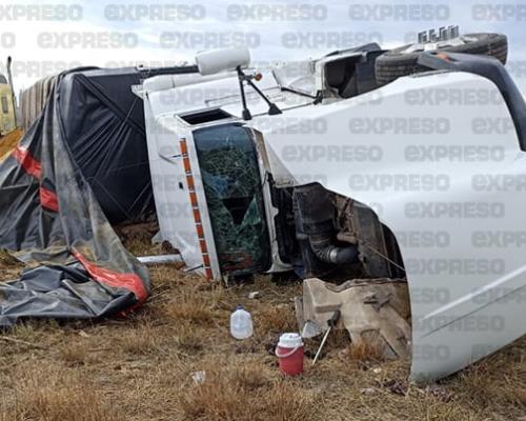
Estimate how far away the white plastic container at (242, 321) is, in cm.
452.7
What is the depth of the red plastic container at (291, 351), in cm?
370.1
